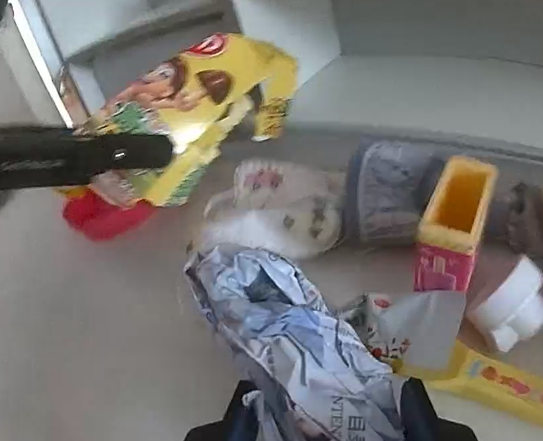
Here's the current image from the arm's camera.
**How far is the crumpled blue-and-white wrapper at [322, 423] from the spot at pixel [420, 182]? In centimetres, please. Not visible? Then just say null.**
approx. 11.2 cm

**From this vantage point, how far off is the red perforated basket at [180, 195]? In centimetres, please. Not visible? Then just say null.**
null

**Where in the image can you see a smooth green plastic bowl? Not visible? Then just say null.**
null

**Does the spot at pixel [518, 382] or the spot at pixel [234, 0] sit farther from the camera?**
the spot at pixel [234, 0]

